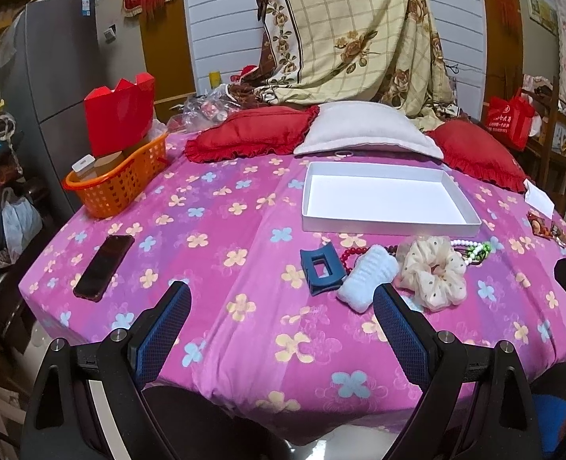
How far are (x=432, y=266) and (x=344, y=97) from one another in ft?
2.854

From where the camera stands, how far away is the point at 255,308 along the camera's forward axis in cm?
29.7

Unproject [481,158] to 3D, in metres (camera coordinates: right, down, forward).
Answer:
(0.573, -0.199, 0.507)

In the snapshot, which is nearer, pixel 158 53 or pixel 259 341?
pixel 259 341

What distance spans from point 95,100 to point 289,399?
63.9 centimetres

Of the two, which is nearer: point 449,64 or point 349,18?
point 349,18

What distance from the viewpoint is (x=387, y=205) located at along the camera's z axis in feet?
1.455

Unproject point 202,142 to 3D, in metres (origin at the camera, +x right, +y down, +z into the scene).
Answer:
(-0.253, -0.272, 0.699)

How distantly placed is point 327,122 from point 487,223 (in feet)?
1.608

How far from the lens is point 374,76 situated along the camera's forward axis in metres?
0.846

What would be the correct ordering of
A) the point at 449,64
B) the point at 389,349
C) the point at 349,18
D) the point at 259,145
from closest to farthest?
the point at 389,349
the point at 259,145
the point at 349,18
the point at 449,64

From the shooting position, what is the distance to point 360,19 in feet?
2.505

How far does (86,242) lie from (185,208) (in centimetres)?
25.8

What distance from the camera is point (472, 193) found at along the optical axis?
1.490 ft

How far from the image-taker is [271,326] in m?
0.276

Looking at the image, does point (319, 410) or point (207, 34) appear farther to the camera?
point (207, 34)

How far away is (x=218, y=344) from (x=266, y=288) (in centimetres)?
9.9

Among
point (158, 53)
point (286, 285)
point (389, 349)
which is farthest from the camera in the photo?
point (158, 53)

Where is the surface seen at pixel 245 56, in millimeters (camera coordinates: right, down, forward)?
(-208, -952, 1082)

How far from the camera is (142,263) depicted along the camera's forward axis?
0.369 m

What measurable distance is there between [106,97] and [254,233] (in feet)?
1.482

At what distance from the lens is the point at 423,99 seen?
3.084ft

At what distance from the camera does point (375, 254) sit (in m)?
0.282
